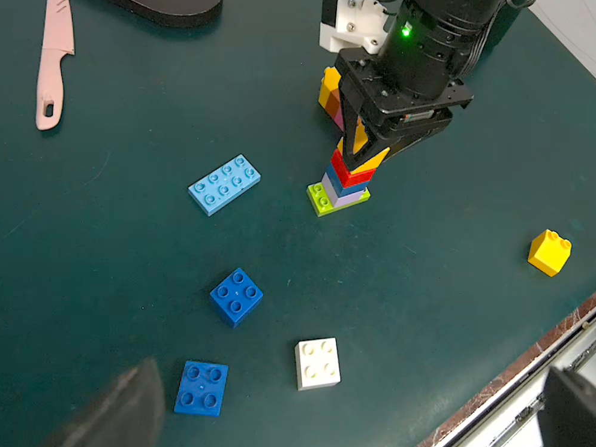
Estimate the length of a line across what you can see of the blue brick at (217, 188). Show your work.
True span: about 6.2 cm
Endpoints: (198, 202), (251, 165)
Span in the image = sqrt((251 - 198)^2 + (202 - 165)^2) = 65 px
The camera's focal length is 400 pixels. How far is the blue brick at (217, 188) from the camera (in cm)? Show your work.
Depth = focal length * true span / span in the image = 400 * 6.2 / 65 = 38.2 cm
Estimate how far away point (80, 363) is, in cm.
29.6
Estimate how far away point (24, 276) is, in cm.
31.5
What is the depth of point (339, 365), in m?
0.348
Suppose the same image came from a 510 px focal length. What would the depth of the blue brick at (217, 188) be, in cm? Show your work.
Depth = focal length * true span / span in the image = 510 * 6.2 / 65 = 48.6 cm
